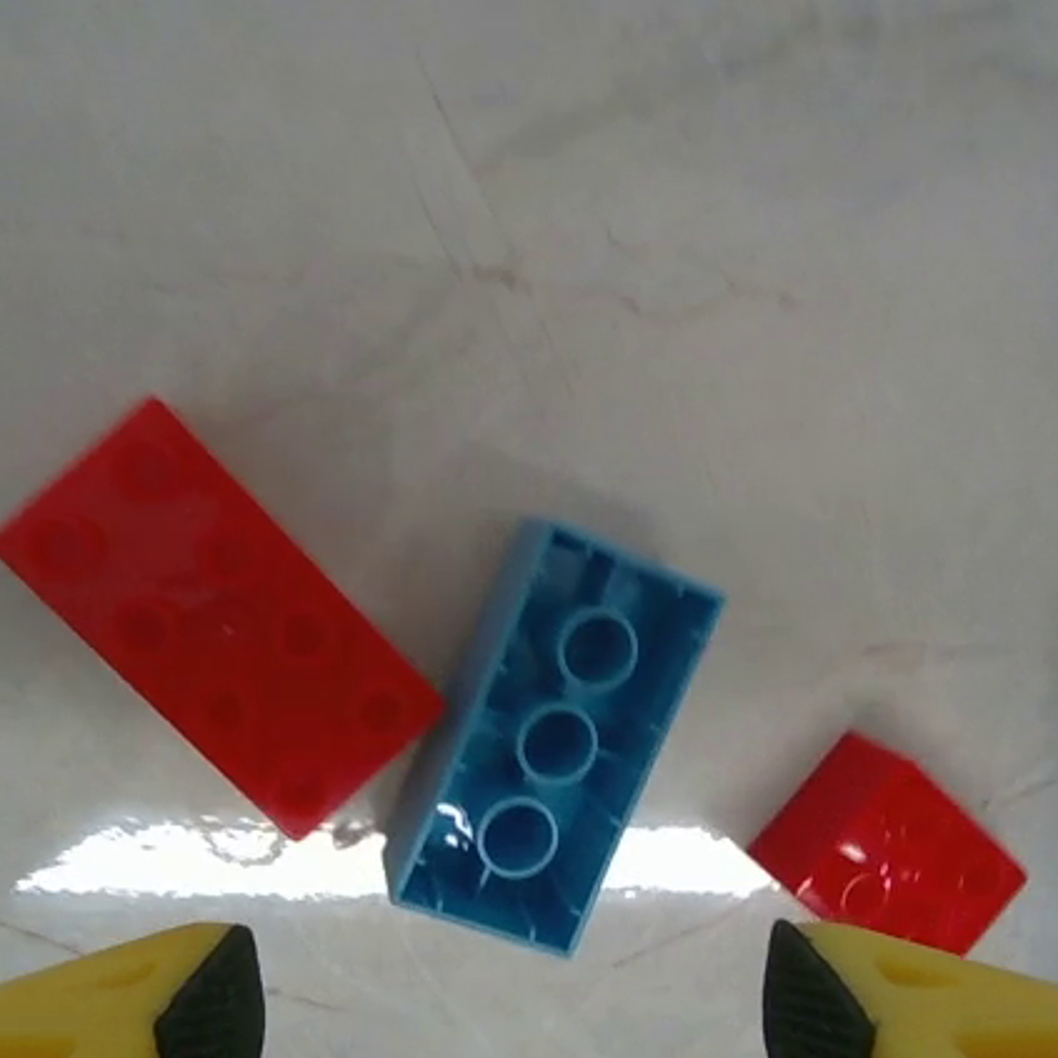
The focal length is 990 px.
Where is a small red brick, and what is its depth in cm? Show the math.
Pixel: (886, 846)
Edges: (800, 784), (979, 936)
Size in pixels = sqrt((979 - 800)^2 + (936 - 784)^2) = 235 px
Physical size ≈ 4.2 cm
Depth = focal length * physical size / size in pixels = 990 * 4.2 / 235 = 17.7 cm
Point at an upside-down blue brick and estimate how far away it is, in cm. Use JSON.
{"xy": [556, 739], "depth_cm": 15.5}
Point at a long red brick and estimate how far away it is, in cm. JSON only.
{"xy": [213, 616], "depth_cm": 14.2}
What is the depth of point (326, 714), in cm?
14.9
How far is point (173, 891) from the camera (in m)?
0.166
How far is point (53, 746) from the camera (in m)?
0.158
